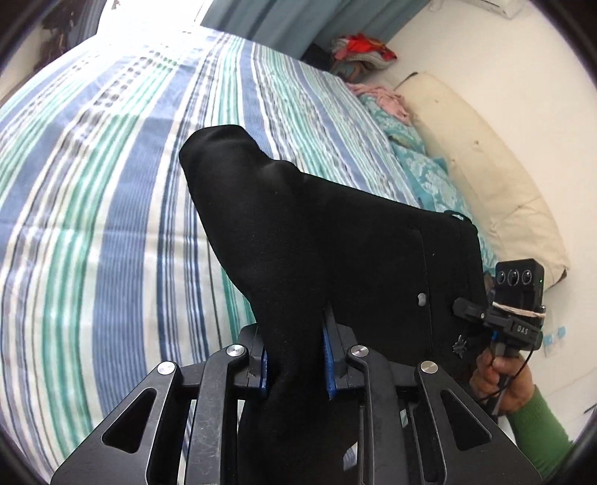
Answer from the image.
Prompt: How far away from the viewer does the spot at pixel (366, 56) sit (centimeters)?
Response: 148.0 cm

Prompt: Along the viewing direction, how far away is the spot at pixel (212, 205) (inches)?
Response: 5.2 in

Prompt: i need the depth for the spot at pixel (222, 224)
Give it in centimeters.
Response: 12.6 cm

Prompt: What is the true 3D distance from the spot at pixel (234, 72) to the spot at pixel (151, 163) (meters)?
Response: 0.567 m

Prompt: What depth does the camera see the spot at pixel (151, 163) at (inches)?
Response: 10.6 in

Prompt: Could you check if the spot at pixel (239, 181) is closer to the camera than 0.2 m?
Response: Yes

